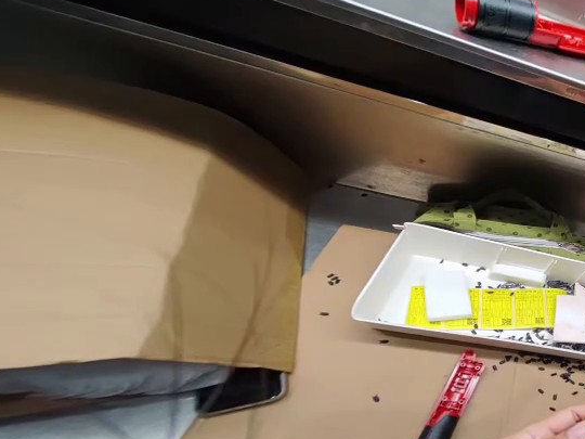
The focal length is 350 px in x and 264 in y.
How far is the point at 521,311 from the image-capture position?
489 mm

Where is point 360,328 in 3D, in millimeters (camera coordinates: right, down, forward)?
(56, 192, 554)

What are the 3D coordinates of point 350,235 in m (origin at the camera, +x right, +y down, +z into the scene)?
(0.062, 0.028, 0.686)

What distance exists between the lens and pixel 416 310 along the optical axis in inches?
21.17

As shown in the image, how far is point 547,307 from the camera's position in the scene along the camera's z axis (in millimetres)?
467

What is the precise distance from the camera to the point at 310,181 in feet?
2.565

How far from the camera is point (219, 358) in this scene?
19.27 inches

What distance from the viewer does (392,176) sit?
70.2 centimetres

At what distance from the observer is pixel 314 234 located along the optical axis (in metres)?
0.696

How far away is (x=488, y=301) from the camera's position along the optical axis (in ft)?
1.707

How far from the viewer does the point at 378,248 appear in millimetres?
656
